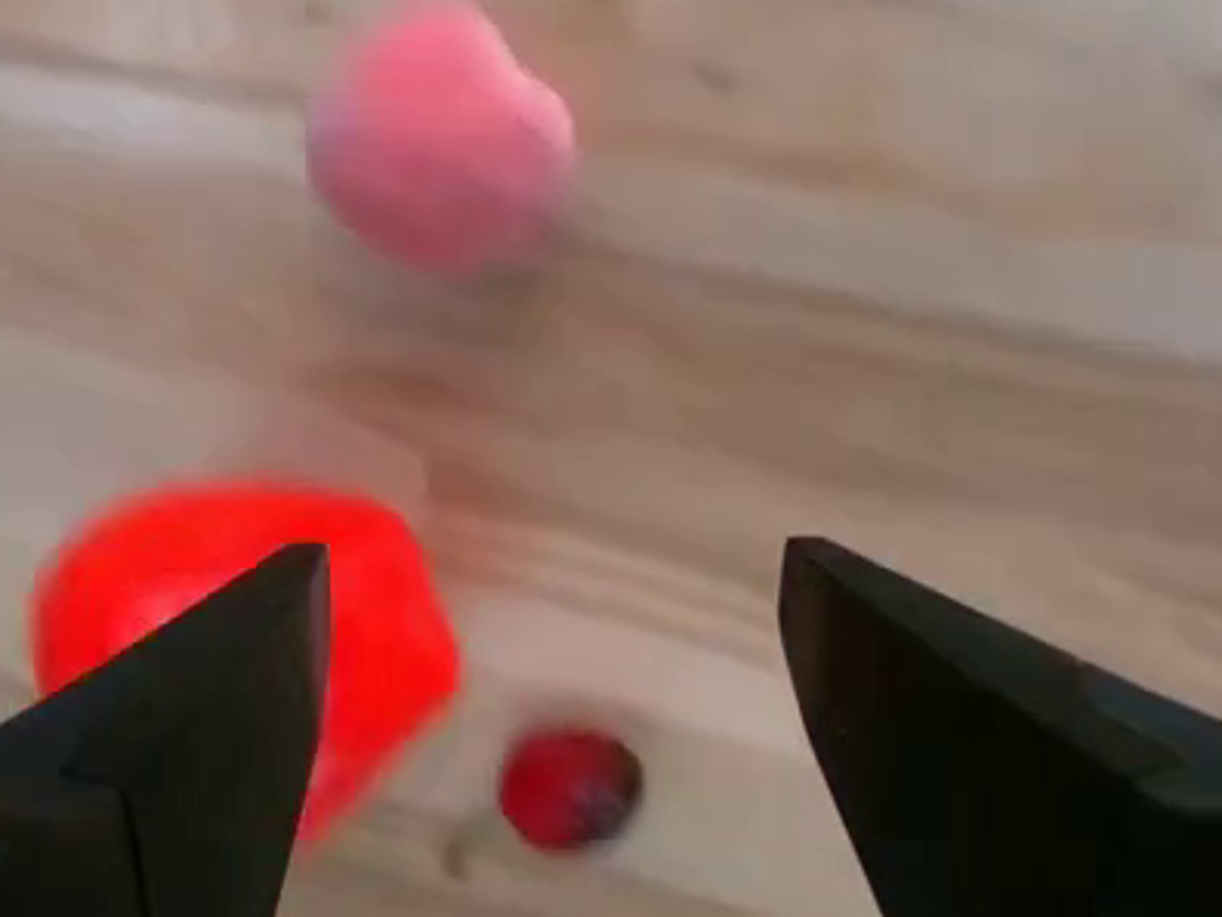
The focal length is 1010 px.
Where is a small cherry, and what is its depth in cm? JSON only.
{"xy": [572, 776], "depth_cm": 16.1}
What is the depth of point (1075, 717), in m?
0.07
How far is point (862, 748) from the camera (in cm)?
8.7
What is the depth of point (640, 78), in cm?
13.4
